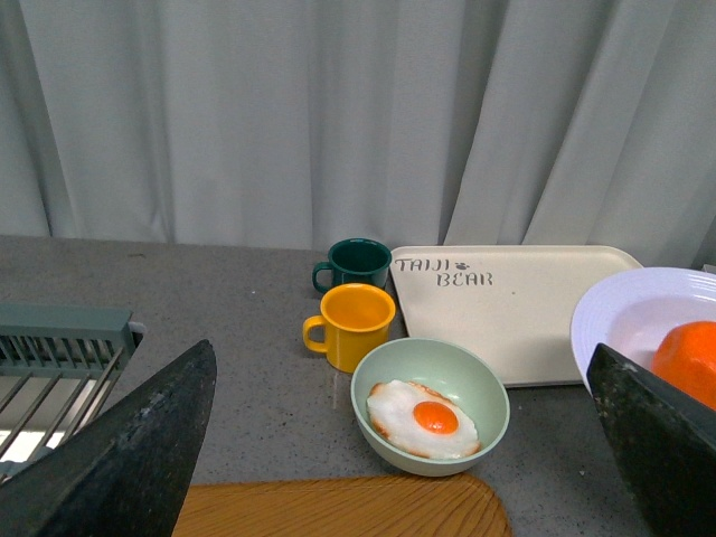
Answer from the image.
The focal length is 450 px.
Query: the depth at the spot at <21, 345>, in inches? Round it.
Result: Looks like 21 in.
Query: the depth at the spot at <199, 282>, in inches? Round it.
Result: Looks like 24 in.
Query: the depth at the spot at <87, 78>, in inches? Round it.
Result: Looks like 21 in.
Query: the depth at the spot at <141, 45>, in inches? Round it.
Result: Looks like 21 in.
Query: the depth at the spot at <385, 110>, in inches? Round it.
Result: Looks like 22 in.
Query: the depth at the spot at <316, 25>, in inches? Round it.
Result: Looks like 20 in.
